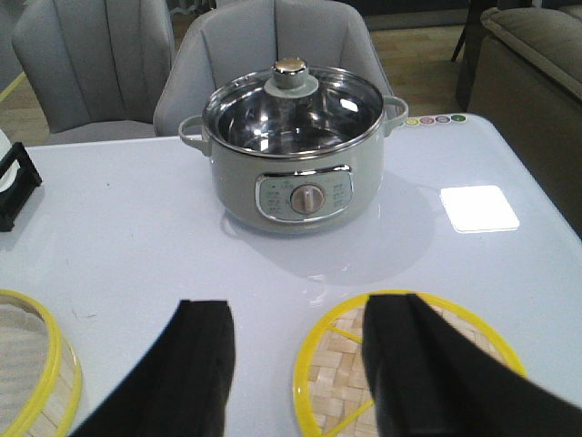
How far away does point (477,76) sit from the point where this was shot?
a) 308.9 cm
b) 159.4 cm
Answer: b) 159.4 cm
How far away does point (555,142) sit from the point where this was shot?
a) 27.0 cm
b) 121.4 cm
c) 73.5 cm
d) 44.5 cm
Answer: b) 121.4 cm
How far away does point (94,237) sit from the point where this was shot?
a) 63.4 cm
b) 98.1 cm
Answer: a) 63.4 cm
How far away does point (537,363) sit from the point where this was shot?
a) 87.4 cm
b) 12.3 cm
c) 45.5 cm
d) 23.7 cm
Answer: c) 45.5 cm
